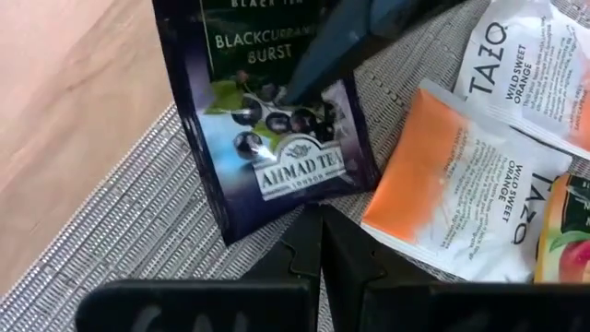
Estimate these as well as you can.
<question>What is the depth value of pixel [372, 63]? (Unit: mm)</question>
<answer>116 mm</answer>
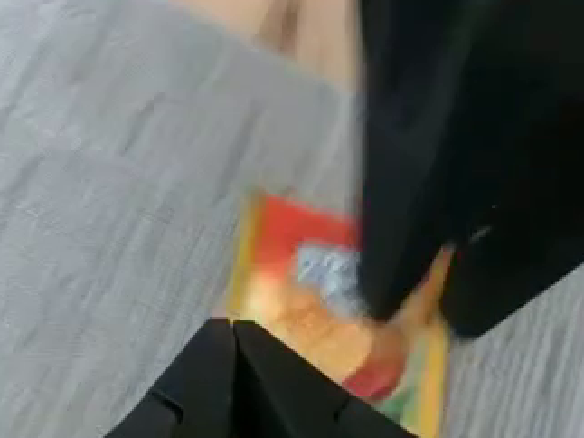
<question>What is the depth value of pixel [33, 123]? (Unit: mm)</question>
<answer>145 mm</answer>
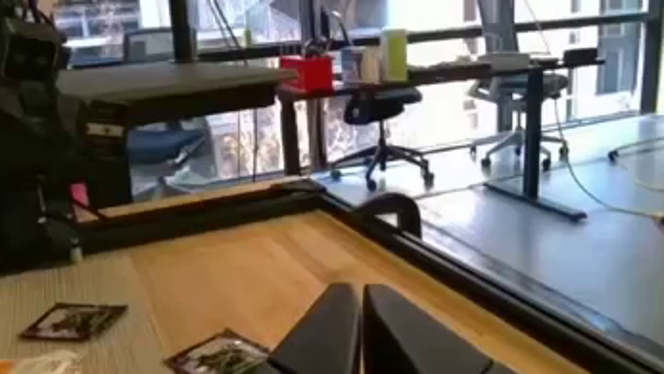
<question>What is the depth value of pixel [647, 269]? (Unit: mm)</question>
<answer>2627 mm</answer>
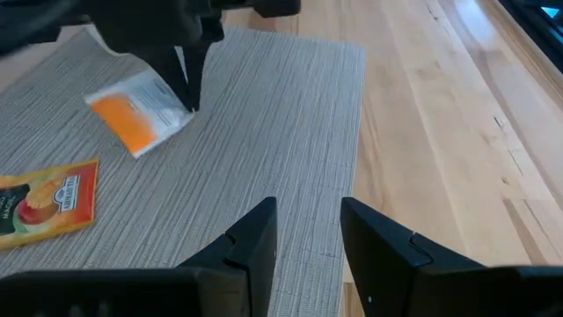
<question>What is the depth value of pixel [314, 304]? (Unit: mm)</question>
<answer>183 mm</answer>
